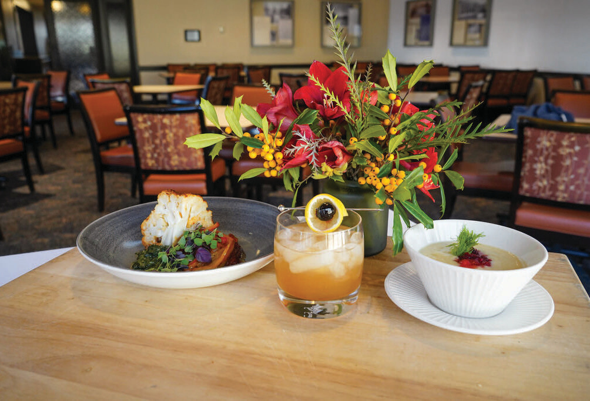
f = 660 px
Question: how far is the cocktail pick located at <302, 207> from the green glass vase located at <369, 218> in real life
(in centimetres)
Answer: The cocktail pick located at <302, 207> lies at a distance from the green glass vase located at <369, 218> of about 12.6cm.

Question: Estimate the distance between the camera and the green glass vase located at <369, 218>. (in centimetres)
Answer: Measured from the camera, the green glass vase located at <369, 218> is 74.8cm away.

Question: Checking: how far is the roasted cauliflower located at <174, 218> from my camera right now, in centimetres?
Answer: Relative to the camera, the roasted cauliflower located at <174, 218> sits at a depth of 74.8cm.

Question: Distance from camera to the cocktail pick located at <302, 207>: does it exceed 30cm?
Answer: Yes.

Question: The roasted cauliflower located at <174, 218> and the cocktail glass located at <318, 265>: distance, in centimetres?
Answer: A straight line from the roasted cauliflower located at <174, 218> to the cocktail glass located at <318, 265> would be 20.9cm long.

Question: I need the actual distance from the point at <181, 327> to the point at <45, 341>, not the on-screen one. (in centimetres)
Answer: The 3D distance between the point at <181, 327> and the point at <45, 341> comes to 12.5cm.

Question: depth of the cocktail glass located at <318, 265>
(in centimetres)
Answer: The depth at the cocktail glass located at <318, 265> is 61.8cm.

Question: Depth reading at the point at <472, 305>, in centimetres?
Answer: The point at <472, 305> sits 60.6cm from the camera.

